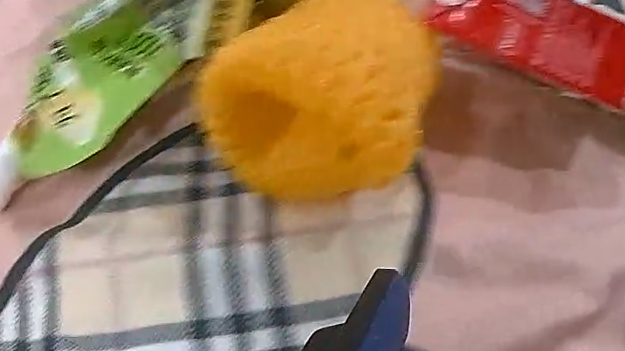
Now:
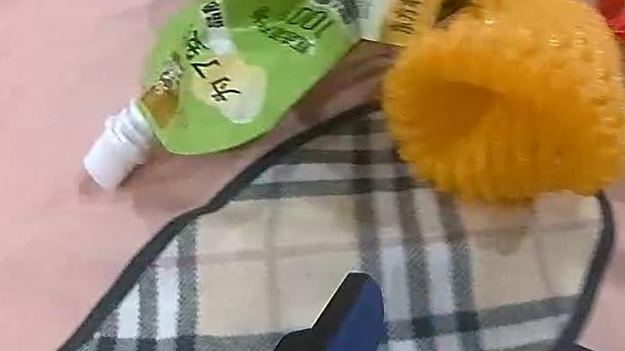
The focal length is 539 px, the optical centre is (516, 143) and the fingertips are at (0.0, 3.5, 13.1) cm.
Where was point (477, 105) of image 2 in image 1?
[271, 110]
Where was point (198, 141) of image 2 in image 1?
[45, 164]
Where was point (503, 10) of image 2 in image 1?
[295, 16]
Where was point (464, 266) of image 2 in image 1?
[279, 264]
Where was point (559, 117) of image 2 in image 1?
[332, 116]
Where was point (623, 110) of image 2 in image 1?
[399, 102]
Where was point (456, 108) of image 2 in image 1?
[252, 115]
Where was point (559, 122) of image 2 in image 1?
[333, 121]
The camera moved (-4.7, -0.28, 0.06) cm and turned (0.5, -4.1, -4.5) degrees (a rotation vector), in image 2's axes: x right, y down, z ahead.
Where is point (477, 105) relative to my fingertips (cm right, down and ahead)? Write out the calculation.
In image 1: (271, 110)
Lens distortion: too large to triangulate
Depth ≈ 14.2 cm
Right of the camera = (x - centre x) · depth / focal length = (477 - 516) · 14.2 / 539 = -1.0 cm
Down from the camera = (y - centre y) · depth / focal length = (105 - 143) · 14.2 / 539 = -1.0 cm
Offset = (right, down, depth) - fingertips = (-1.0, -1.0, 14.2) - (0.0, 3.5, 13.1) = (-1.0, -4.5, 1.1) cm
Would the fingertips close on that exact spot? no
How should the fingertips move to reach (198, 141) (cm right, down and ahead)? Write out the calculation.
In image 1: (45, 164)
Lens distortion: too large to triangulate
Depth ≈ 12.2 cm
Right of the camera ≈ -8.2 cm
Down from the camera ≈ 0.0 cm
Offset = (right, down, depth) - fingertips = (-8.2, 0.0, 12.2) - (0.0, 3.5, 13.1) = (-8.2, -3.5, -0.9) cm
Would the fingertips close on that exact spot? no
